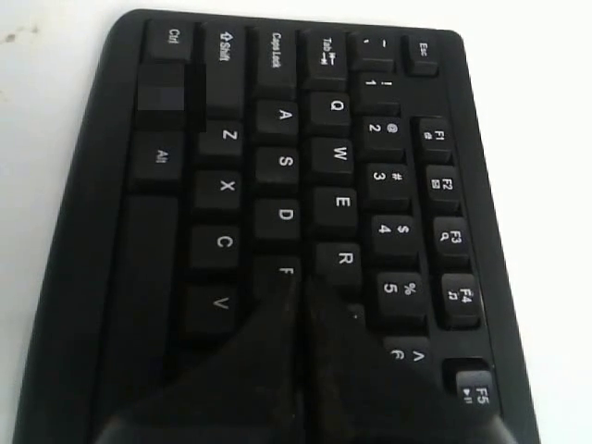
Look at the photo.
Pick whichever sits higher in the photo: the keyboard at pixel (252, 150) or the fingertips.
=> the keyboard at pixel (252, 150)
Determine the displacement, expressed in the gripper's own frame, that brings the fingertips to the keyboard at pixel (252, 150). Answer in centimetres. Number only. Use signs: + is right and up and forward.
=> [-1.6, 3.6, 5.2]
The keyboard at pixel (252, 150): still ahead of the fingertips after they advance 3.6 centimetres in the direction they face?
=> yes
